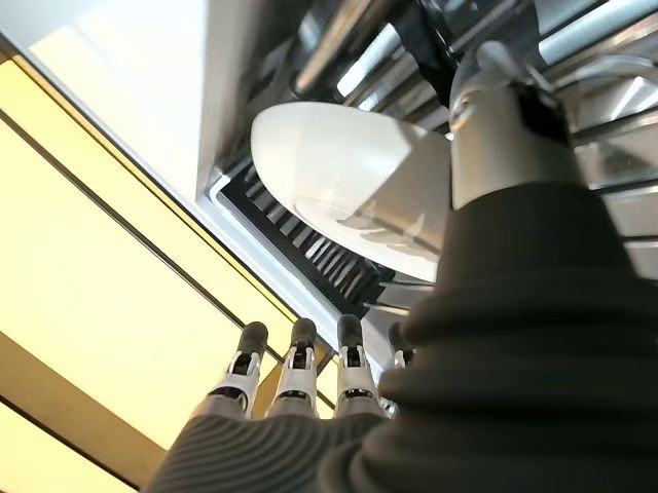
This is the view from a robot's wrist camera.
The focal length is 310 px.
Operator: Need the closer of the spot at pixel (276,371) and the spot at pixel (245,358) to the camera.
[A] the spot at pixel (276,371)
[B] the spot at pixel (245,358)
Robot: [B]
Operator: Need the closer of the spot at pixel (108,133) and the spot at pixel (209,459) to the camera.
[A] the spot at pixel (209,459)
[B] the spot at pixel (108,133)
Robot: [A]
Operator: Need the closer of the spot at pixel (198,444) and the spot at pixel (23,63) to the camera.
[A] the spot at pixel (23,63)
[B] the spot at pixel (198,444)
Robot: [B]
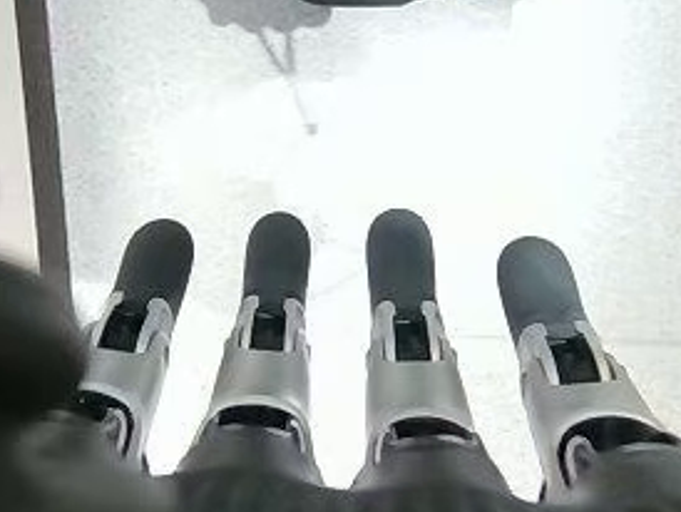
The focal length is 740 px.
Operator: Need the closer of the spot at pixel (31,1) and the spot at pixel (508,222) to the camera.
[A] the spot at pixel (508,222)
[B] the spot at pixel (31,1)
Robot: [B]
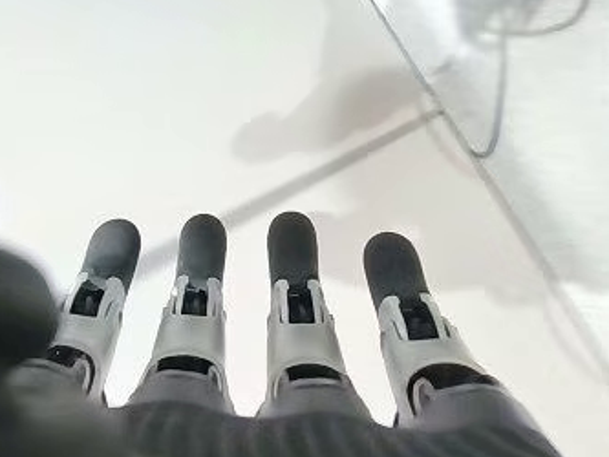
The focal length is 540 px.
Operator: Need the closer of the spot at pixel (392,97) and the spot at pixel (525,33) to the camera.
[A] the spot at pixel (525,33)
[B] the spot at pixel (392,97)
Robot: [B]
